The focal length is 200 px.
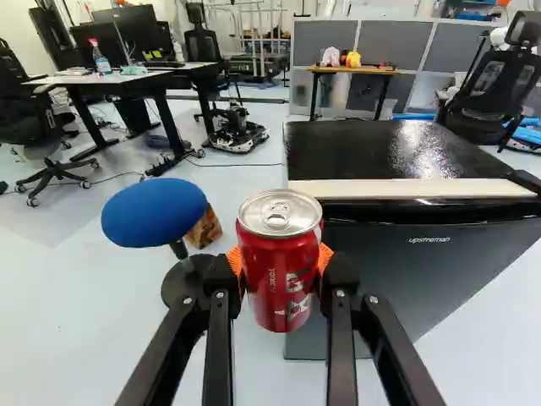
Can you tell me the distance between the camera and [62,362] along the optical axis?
76.9cm

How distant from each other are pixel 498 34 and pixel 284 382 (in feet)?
10.11

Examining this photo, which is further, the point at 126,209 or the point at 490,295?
the point at 490,295

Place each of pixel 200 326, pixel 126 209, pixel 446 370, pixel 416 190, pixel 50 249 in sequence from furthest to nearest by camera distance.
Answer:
pixel 50 249 > pixel 446 370 > pixel 126 209 > pixel 416 190 > pixel 200 326

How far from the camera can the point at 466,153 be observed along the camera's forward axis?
1.478 ft

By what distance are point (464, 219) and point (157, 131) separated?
3.50 meters

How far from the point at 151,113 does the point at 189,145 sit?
1.92 meters

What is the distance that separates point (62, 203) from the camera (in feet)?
5.25

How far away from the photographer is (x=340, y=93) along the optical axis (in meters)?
2.94

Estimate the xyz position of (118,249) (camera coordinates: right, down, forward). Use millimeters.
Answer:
(-980, 235, 1225)

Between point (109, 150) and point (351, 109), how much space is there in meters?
3.28

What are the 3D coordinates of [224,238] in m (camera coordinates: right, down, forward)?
(-0.347, 0.175, 1.290)

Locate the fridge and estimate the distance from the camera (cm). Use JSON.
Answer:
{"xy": [405, 254], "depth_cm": 36.9}

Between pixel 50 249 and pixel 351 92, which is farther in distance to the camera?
pixel 351 92

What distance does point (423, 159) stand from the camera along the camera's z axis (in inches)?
17.10

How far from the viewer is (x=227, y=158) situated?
215.2cm

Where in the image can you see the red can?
(275, 288)

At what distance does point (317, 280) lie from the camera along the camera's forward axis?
15.2cm

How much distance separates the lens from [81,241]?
1283 millimetres
